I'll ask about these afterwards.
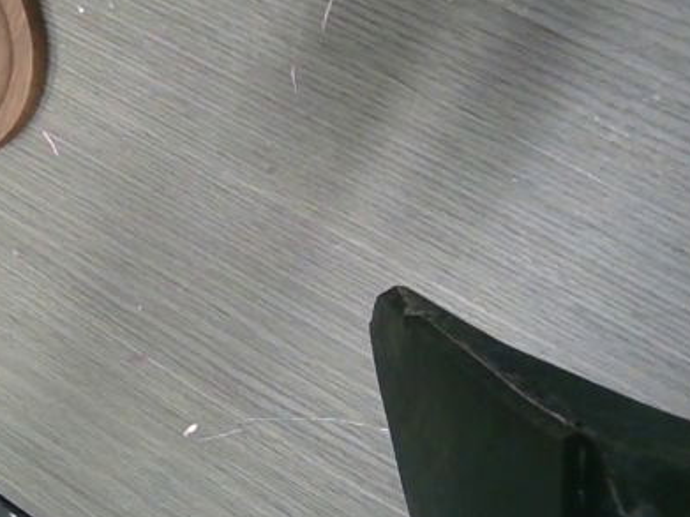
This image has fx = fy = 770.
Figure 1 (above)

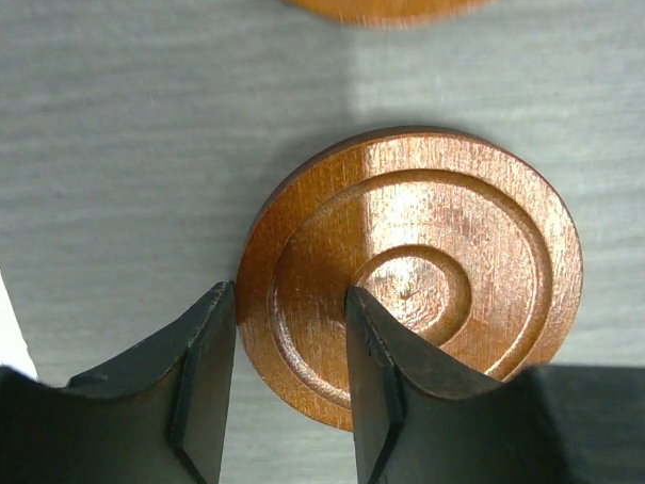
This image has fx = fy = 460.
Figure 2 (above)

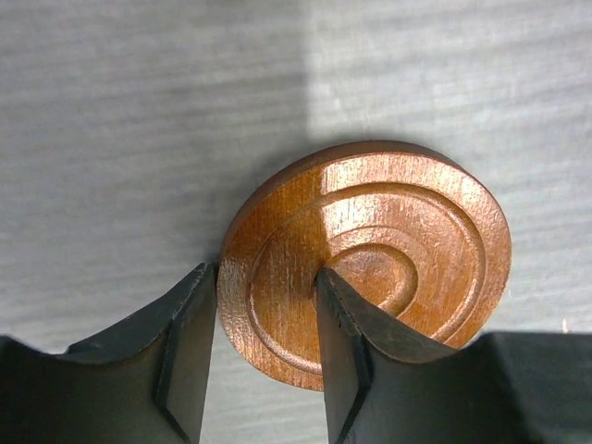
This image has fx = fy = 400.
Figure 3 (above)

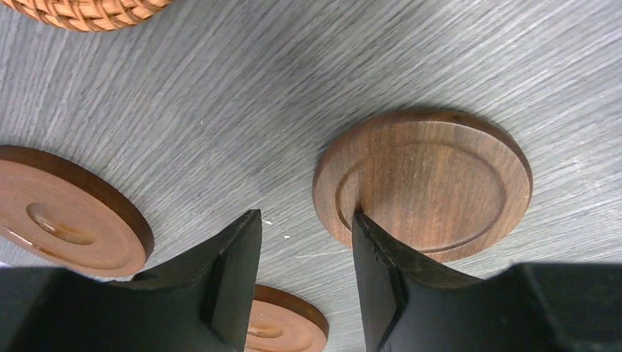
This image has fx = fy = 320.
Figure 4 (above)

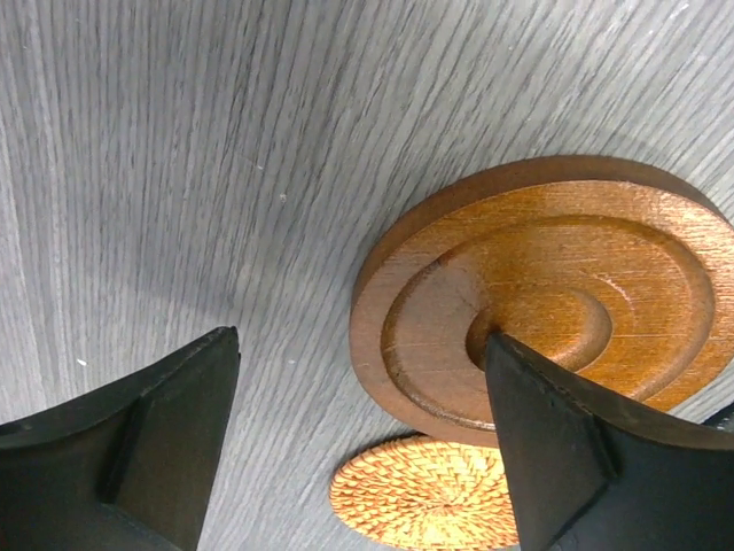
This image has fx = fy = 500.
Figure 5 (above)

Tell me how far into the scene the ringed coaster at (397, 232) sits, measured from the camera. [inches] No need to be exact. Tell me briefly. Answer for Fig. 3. Estimated at 5 inches.
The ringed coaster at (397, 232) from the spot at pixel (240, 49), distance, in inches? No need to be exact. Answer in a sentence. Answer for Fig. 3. That's roughly 3 inches.
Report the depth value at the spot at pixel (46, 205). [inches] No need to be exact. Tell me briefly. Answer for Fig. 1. Around 11 inches.
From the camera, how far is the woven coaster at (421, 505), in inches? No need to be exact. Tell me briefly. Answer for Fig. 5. 9 inches from the camera.
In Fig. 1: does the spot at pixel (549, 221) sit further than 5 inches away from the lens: yep
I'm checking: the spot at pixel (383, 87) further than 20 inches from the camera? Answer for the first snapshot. nope
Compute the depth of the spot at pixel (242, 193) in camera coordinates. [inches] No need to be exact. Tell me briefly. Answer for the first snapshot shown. Around 10 inches.
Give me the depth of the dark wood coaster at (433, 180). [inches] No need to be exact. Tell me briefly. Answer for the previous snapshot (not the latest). About 5 inches from the camera.
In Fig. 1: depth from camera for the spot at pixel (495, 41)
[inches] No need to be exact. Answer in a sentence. It's roughly 9 inches from the lens.
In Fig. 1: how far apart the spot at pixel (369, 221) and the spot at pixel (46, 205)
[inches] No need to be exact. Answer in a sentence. It comes to 5 inches.
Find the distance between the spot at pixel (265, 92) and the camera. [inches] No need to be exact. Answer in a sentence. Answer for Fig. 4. That's 5 inches.
